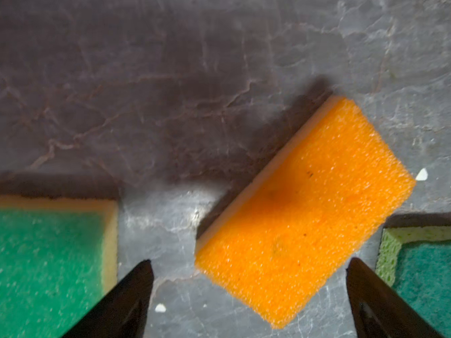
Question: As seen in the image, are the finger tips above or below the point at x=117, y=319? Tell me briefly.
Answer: In the image, the finger tips are above the point at x=117, y=319.

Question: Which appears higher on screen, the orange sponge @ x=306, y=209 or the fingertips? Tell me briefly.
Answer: The orange sponge @ x=306, y=209 is higher in the camera image.

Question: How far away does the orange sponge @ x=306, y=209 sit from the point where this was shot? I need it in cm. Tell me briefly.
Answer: About 12.7 cm.

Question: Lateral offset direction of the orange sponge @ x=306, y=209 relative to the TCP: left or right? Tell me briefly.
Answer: Right!

